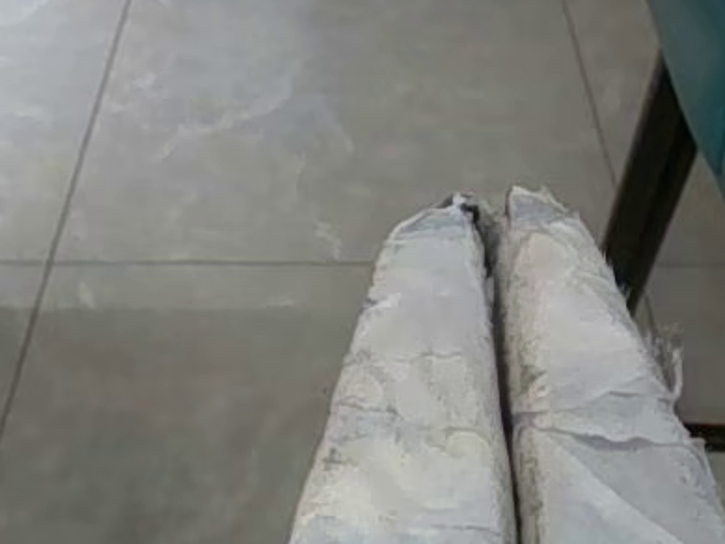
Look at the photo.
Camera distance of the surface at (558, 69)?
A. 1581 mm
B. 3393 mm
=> A. 1581 mm
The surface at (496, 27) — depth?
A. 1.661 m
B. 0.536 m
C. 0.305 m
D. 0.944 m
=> A. 1.661 m
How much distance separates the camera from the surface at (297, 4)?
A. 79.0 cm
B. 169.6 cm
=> B. 169.6 cm
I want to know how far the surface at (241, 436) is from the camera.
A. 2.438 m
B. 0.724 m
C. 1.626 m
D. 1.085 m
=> D. 1.085 m
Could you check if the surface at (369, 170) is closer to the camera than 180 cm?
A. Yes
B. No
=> A. Yes
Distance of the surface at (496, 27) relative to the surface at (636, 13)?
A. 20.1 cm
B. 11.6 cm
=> A. 20.1 cm
